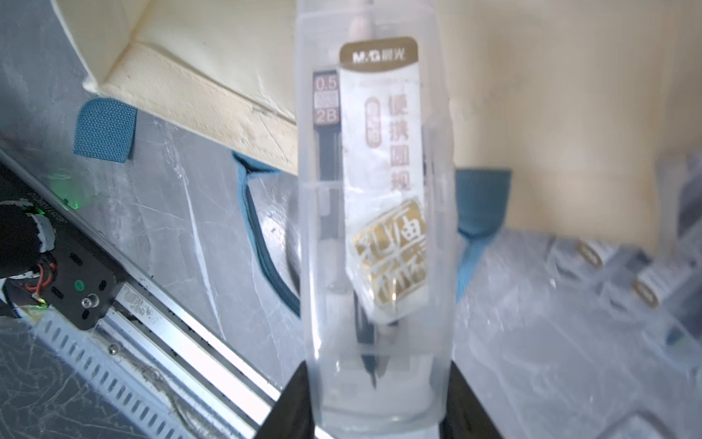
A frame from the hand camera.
### What is the depth separation between pixel (361, 165) and pixel (254, 296), the farther of the two?
195 mm.

### Find the depth of pixel (598, 402).
Pixel (598, 402) sits about 222 mm away.

### how far away is pixel (375, 85) from the camera in this shot
I'd say 74 mm.

### How far is it from pixel (375, 85) over to pixel (356, 137)?
I'd say 14 mm.

